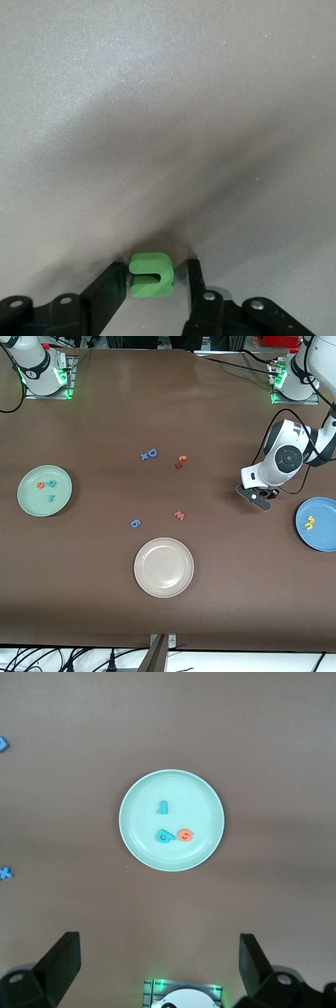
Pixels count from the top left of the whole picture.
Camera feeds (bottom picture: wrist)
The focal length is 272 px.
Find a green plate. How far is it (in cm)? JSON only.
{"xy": [143, 798], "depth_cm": 51.6}
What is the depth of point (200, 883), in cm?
57.9
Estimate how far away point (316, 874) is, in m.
0.564
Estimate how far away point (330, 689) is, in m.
0.453
